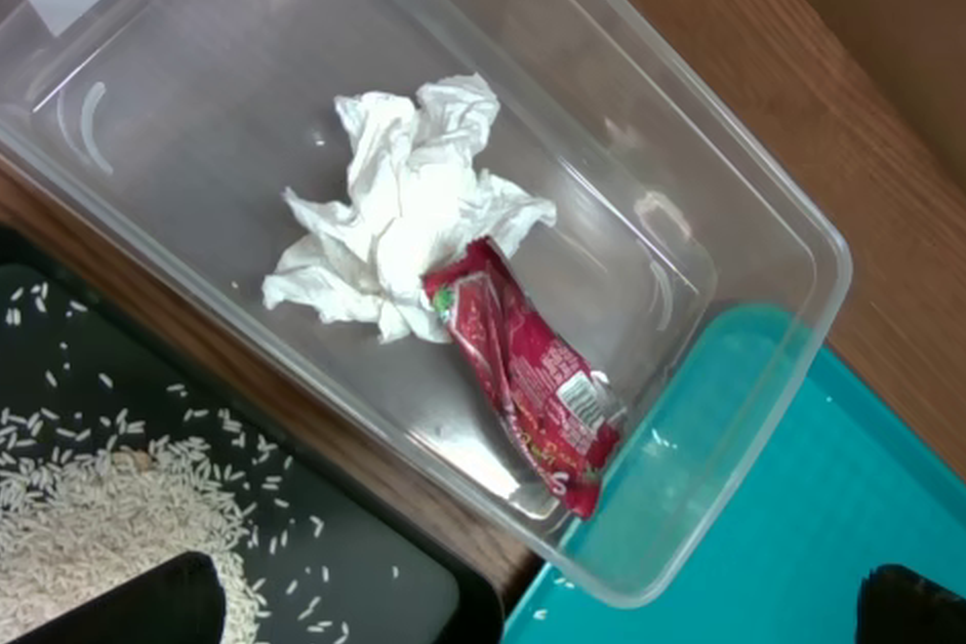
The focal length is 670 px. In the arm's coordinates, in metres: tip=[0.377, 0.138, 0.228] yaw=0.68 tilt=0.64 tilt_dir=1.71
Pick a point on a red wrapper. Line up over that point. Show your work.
Red wrapper: at (552, 400)
Going straight down, the gripper lands at: (360, 463)
Error right in the picture ~ 0.086 m
Error up in the picture ~ 0.030 m
Picture right, in the arm's axes = (cos(yaw), sin(yaw)) = (cos(0.68), sin(0.68)) = (0.778, 0.629)
Picture up, in the arm's axes = (-sin(yaw), cos(yaw)) = (-0.629, 0.778)
Move = error right * picture right + error up * picture up = 0.086 * (0.778, 0.629) + 0.030 * (-0.629, 0.778) = (0.048, 0.077) m
New position = tip + move = (0.377, 0.138) + (0.048, 0.077) = (0.425, 0.215) m
Distance to move = sqrt(0.048**2 + 0.077**2) = 0.091 m
Lined up already (within 0.02 m)? 0.091 >= 0.02, so no
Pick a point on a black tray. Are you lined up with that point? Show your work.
Black tray: at (421, 616)
Going straight down, the gripper lands at: (360, 463)
Error right in the picture ~ 0.030 m
Error up in the picture ~ -0.073 m
Picture right, in the arm's axes = (cos(yaw), sin(yaw)) = (cos(0.68), sin(0.68)) = (0.778, 0.629)
Picture up, in the arm's axes = (-sin(yaw), cos(yaw)) = (-0.629, 0.778)
Move = error right * picture right + error up * picture up = 0.030 * (0.778, 0.629) + (-0.073) * (-0.629, 0.778) = (0.069, -0.038) m
New position = tip + move = (0.377, 0.138) + (0.069, -0.038) = (0.446, 0.100) m
Distance to move = sqrt(0.069**2 + (-0.038)**2) = 0.079 m
Lined up (within 0.02 m)? 0.079 >= 0.02, so no
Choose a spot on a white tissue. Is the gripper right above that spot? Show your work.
White tissue: at (425, 206)
Going straight down, the gripper lands at: (360, 463)
Error right in the picture ~ 0.016 m
Error up in the picture ~ 0.109 m
Picture right, in the arm's axes = (cos(yaw), sin(yaw)) = (cos(0.68), sin(0.68)) = (0.778, 0.629)
Picture up, in the arm's axes = (-sin(yaw), cos(yaw)) = (-0.629, 0.778)
Move = error right * picture right + error up * picture up = 0.016 * (0.778, 0.629) + 0.109 * (-0.629, 0.778) = (-0.056, 0.095) m
New position = tip + move = (0.377, 0.138) + (-0.056, 0.095) = (0.321, 0.233) m
Distance to move = sqrt((-0.056)**2 + 0.095**2) = 0.110 m
Lined up (within 0.02 m)? 0.110 >= 0.02, so no
